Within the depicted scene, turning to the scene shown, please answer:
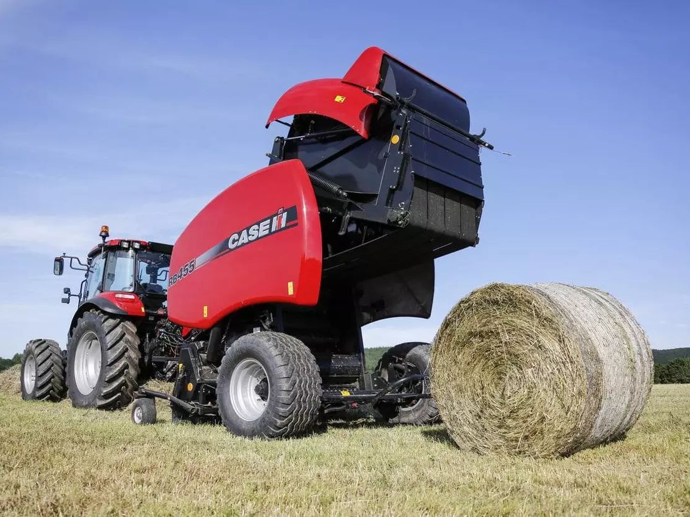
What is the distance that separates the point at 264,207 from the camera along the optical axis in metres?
6.40

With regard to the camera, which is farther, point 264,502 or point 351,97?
point 351,97

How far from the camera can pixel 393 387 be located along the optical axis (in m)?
6.48

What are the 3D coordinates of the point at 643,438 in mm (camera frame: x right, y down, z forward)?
(2467, 1490, 5339)

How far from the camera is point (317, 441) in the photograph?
17.9ft

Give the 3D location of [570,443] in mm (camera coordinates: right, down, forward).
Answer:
(1566, 1284, 4478)

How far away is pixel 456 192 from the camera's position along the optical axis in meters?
6.05

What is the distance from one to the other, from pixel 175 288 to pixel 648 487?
6040 mm

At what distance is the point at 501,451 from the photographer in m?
4.78

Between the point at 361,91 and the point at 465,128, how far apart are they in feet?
3.97

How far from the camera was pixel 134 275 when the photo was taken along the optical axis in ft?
30.9

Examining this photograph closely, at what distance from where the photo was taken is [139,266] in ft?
31.1

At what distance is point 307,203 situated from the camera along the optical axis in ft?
19.3

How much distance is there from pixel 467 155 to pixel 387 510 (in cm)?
407

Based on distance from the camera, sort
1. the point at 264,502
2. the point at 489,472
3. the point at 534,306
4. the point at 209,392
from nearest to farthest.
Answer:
the point at 264,502, the point at 489,472, the point at 534,306, the point at 209,392

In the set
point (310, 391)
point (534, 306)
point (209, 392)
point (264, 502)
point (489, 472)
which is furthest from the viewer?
point (209, 392)

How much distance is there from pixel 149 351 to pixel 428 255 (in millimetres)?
4494

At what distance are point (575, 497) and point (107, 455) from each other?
118 inches

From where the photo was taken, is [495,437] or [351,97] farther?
[351,97]

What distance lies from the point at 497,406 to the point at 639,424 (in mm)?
2342

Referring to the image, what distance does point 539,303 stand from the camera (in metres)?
4.72

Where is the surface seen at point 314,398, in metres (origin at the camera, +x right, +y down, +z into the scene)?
(-0.26, 1.22, 5.62)

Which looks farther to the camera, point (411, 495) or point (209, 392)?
point (209, 392)
